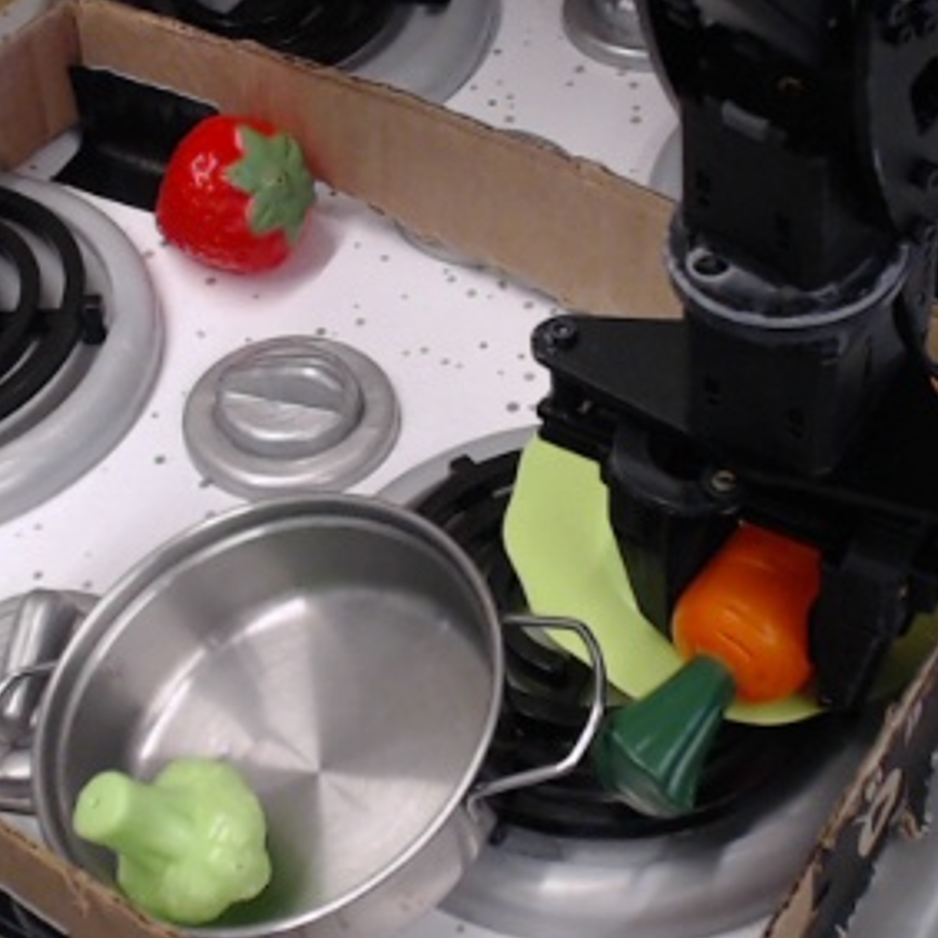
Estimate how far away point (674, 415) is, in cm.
36.9
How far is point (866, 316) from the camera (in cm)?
32.1
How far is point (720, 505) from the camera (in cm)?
38.7
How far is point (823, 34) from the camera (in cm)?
27.1
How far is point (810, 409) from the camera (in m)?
0.341
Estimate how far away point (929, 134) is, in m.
0.299
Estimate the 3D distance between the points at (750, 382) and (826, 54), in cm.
8.3
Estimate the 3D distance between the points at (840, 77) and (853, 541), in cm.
10.1
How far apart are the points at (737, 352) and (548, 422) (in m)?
0.066
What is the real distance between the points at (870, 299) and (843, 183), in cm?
2.5
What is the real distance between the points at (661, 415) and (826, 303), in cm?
5.6
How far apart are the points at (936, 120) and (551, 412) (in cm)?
11.9
